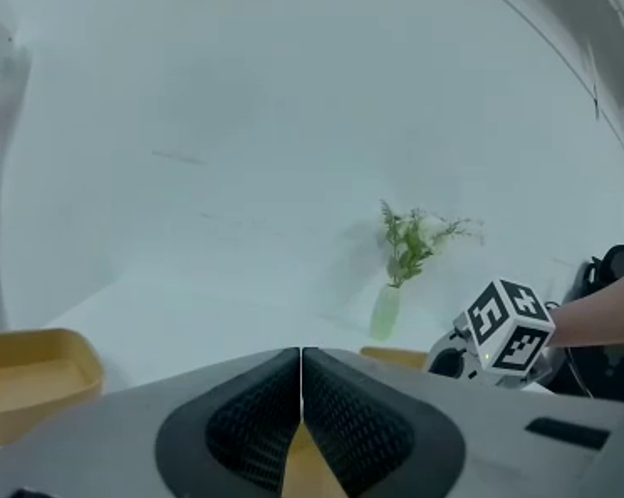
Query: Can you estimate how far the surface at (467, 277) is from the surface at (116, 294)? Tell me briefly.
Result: Around 95.9 centimetres.
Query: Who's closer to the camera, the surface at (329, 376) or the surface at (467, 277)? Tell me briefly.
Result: I'd say the surface at (329, 376).
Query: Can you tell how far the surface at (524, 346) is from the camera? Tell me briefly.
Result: 21.7 centimetres or so.
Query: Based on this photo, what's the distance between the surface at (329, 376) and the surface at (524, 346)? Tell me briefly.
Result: Roughly 25.8 centimetres.
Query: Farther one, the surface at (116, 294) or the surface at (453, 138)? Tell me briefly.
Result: Probably the surface at (453, 138).
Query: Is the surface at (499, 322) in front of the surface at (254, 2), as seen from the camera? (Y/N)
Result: Y
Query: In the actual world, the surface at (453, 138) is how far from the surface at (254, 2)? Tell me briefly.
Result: Somewhere around 68.3 centimetres.
